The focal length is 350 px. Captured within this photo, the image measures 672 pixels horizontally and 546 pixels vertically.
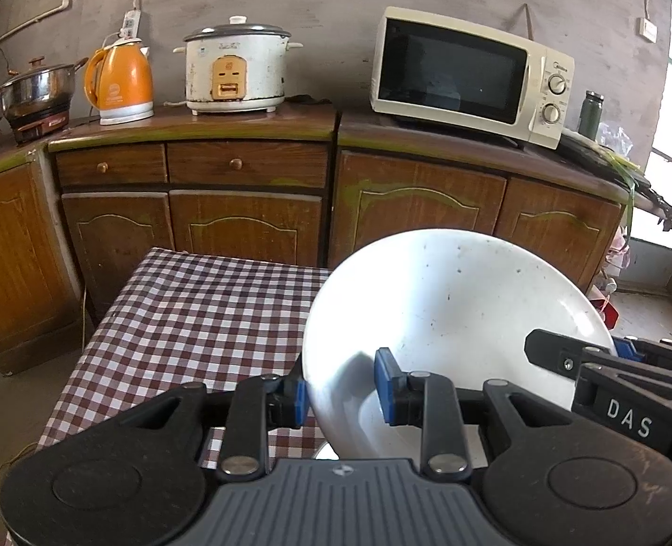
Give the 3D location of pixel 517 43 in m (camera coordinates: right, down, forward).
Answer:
(0.395, -0.508, 0.573)

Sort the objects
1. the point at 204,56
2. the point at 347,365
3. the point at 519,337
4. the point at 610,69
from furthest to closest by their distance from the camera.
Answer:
the point at 610,69
the point at 204,56
the point at 519,337
the point at 347,365

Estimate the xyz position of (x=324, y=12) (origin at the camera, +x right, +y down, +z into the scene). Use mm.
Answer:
(-43, -831, 895)

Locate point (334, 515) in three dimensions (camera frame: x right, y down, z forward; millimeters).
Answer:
(0, 39, 47)

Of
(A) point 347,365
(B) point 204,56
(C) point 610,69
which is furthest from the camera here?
(C) point 610,69

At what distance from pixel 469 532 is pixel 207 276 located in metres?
0.654

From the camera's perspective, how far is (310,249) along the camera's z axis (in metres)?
0.823

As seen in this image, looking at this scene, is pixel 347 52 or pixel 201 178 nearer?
pixel 201 178

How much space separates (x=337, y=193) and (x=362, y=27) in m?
0.645

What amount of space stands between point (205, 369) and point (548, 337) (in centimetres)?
43.6

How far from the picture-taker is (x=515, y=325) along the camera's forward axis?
0.172 meters

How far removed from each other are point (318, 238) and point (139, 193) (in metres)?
0.458

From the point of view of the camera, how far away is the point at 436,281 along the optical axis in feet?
0.599

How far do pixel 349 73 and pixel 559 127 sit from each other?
0.666 meters

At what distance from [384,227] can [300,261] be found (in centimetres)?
21.8

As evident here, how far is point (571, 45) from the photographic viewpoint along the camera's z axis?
849 mm

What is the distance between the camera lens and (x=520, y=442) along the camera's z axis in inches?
2.40

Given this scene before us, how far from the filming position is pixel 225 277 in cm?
64.2

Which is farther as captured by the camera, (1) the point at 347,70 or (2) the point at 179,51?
(1) the point at 347,70

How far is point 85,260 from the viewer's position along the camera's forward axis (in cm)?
85.7

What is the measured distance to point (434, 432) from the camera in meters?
0.071

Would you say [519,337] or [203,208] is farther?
[203,208]

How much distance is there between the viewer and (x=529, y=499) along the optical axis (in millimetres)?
45
